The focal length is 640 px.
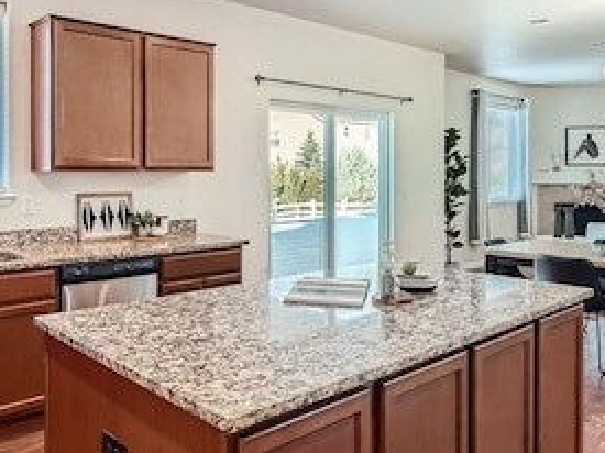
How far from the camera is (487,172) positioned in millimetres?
8934

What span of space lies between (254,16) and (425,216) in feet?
9.84

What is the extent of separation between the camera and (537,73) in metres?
8.55

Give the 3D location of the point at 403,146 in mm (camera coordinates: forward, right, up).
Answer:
(6545, 997, 832)

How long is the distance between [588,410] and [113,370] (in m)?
3.12

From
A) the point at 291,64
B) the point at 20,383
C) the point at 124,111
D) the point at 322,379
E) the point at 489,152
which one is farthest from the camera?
the point at 489,152

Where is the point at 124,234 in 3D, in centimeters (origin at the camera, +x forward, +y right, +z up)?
(406, -117, -4)

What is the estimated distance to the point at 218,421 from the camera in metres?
1.24

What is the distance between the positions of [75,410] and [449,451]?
3.50ft

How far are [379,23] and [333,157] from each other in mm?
1242

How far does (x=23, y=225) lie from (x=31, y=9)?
1279 millimetres

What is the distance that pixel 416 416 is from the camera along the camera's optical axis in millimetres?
1782

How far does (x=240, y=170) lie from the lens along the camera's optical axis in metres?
4.89

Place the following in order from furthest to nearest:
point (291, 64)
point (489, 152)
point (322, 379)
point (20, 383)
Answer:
point (489, 152) > point (291, 64) > point (20, 383) > point (322, 379)

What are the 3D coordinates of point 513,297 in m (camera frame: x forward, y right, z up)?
(2.43, 0.75, -0.25)

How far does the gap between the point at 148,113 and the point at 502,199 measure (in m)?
6.81

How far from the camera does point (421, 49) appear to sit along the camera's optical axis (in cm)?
668

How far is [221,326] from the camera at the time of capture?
76.2 inches

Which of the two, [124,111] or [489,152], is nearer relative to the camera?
[124,111]

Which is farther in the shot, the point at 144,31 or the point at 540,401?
the point at 144,31

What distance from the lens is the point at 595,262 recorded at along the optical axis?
14.5ft

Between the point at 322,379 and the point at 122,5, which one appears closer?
the point at 322,379

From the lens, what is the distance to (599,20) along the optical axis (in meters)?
5.47
